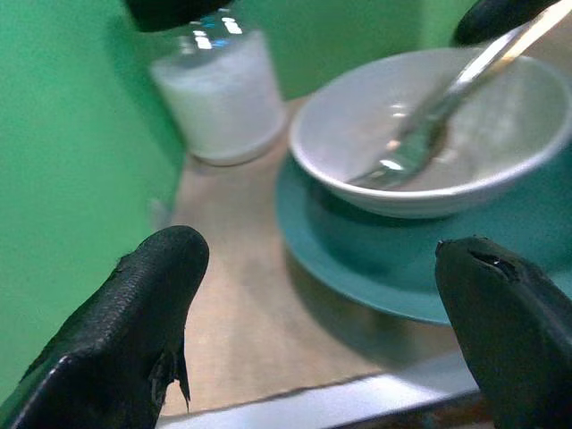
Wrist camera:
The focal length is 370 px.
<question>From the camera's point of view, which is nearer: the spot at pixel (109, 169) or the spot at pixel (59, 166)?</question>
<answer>The spot at pixel (59, 166)</answer>
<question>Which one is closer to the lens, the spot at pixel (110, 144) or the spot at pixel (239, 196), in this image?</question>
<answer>The spot at pixel (110, 144)</answer>
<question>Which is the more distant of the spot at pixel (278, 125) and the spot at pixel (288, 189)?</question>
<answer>The spot at pixel (278, 125)</answer>
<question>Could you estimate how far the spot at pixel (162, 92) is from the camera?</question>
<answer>31.1 cm</answer>
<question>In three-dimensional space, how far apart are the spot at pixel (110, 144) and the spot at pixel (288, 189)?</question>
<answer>12.8 cm</answer>
